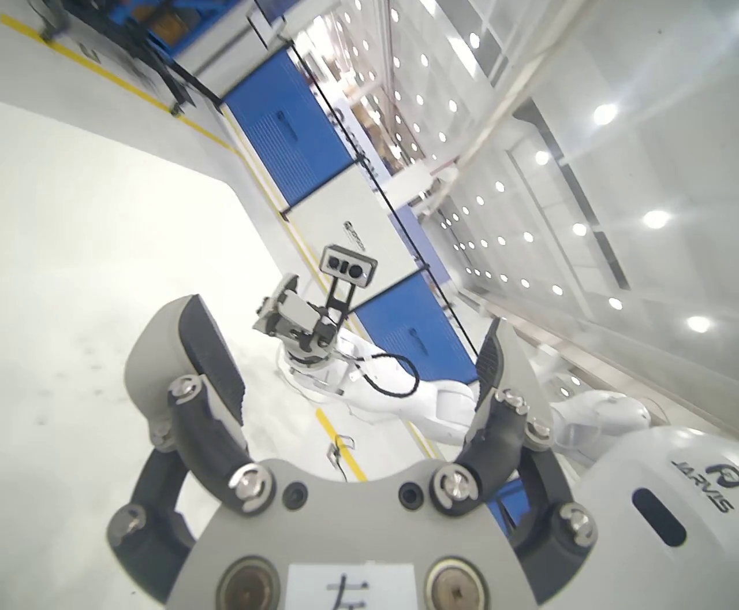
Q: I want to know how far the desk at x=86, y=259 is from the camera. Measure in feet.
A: 1.0 ft.
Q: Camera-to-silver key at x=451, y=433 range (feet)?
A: Not in frame.
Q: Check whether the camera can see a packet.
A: No.
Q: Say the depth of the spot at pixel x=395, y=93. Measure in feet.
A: 22.0 ft.
